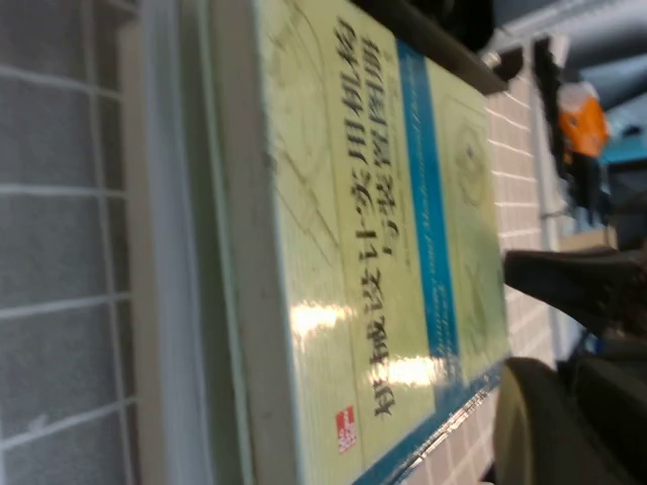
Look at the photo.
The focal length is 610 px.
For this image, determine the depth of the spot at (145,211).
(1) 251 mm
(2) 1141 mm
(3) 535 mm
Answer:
1
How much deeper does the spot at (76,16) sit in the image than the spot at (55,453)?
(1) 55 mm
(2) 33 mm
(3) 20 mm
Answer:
2
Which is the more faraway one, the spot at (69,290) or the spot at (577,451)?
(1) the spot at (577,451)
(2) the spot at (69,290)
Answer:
2
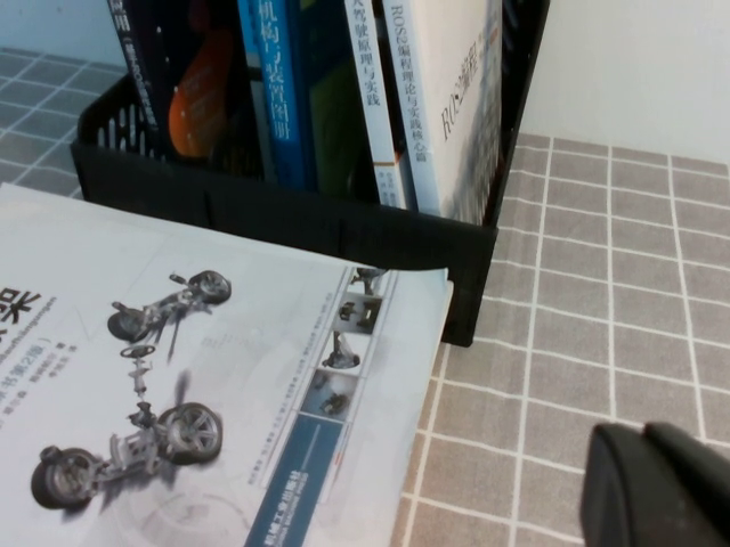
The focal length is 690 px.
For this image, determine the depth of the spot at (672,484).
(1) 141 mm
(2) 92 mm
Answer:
2
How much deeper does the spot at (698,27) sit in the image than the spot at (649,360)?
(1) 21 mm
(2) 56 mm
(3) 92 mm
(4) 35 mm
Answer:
3
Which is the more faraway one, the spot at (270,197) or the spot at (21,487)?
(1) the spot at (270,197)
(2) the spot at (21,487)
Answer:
1
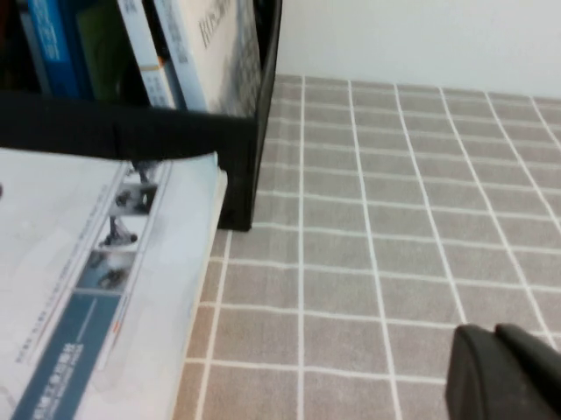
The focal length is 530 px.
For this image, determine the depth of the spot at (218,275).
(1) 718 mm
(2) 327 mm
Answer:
2
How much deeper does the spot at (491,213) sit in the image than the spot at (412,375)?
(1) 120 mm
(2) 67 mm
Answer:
1
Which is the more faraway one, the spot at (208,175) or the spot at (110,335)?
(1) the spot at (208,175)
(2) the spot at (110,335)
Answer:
1
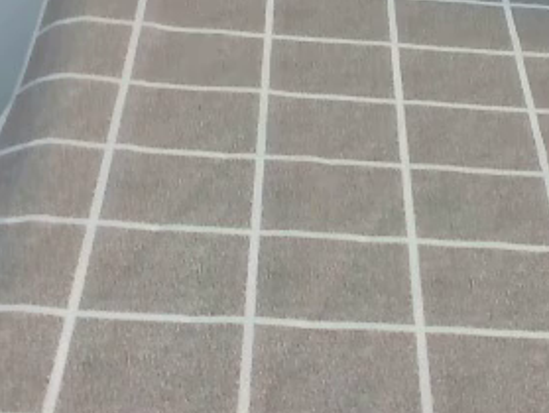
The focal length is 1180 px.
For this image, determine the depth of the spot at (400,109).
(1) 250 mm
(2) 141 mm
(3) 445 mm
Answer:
3
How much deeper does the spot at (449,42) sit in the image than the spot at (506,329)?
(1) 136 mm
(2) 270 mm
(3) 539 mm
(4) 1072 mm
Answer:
1
